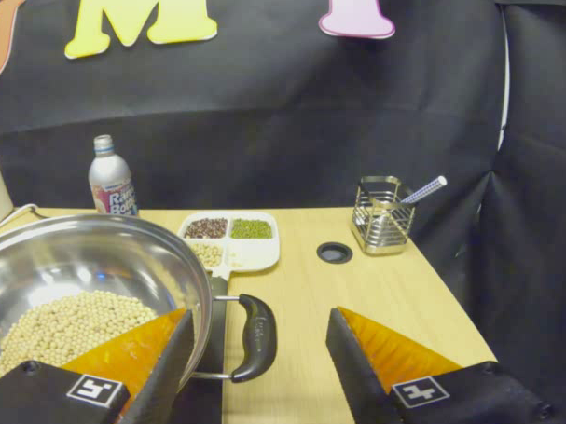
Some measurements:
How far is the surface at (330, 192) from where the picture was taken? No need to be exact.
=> 70 cm
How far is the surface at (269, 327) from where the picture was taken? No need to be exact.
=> 17 cm
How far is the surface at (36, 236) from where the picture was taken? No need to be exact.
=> 25 cm
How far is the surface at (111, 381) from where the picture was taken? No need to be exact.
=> 7 cm
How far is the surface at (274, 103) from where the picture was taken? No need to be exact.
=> 59 cm
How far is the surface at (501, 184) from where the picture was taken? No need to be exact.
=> 64 cm
